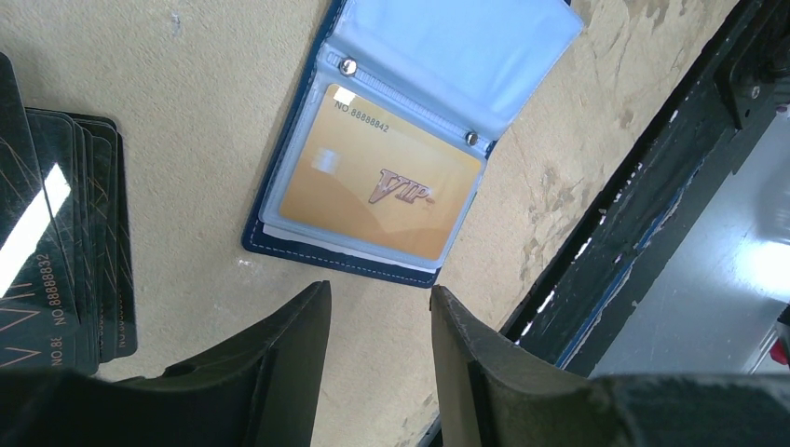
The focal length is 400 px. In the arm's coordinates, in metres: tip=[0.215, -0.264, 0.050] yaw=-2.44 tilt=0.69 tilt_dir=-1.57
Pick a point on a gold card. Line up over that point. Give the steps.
Gold card: pixel (382, 181)
Going straight down, the gripper lands at: (346, 259)
Offset right in the image ≈ 0.016 m
Offset up in the image ≈ 0.034 m
Image right, in the arm's axes = (cos(yaw), sin(yaw)) = (cos(-2.44), sin(-2.44)) = (-0.764, -0.645)
Image up, in the arm's axes = (-sin(yaw), cos(yaw)) = (0.645, -0.764)
Move = offset right × image right + offset up × image up = 0.016 × (-0.764, -0.645) + 0.034 × (0.645, -0.764) = (0.010, -0.036) m
New position = tip + move = (0.215, -0.264) + (0.010, -0.036) = (0.225, -0.300) m
Length of the move = √(0.010² + (-0.036)²) = 0.037 m
Lined up already (within 0.02 m)? 0.037 ≥ 0.02, so no
